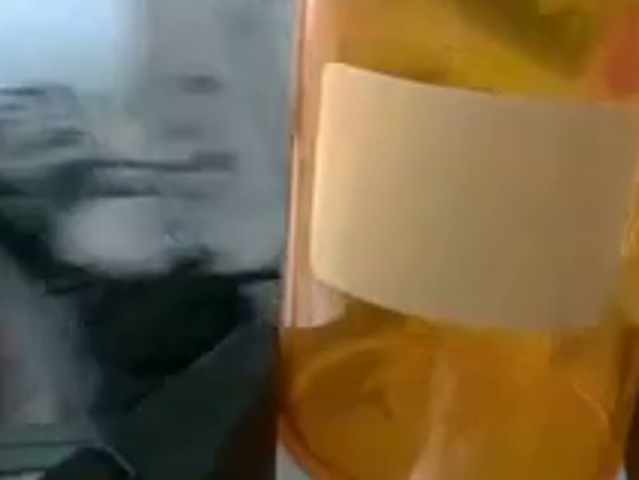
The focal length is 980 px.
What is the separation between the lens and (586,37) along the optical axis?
7.4cm

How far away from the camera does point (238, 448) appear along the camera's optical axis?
0.08 meters

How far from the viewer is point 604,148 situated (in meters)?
0.08

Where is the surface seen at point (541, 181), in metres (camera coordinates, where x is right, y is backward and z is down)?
(0.018, -0.078, -0.005)

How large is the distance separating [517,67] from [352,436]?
3.7 centimetres

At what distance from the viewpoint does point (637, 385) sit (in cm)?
9.4

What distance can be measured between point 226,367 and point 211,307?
43.6 centimetres

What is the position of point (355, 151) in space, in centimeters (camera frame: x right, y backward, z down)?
(0.3, -8.2, -0.8)

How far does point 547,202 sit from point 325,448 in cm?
3.2

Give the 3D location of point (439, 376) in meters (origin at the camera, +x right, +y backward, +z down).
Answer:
(0.011, -0.085, 0.012)

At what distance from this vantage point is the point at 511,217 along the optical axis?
0.08 m

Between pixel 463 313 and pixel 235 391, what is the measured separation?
0.83 inches

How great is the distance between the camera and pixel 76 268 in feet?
1.66

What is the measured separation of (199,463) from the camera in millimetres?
72

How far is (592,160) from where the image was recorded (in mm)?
78

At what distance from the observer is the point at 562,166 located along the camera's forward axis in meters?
0.08
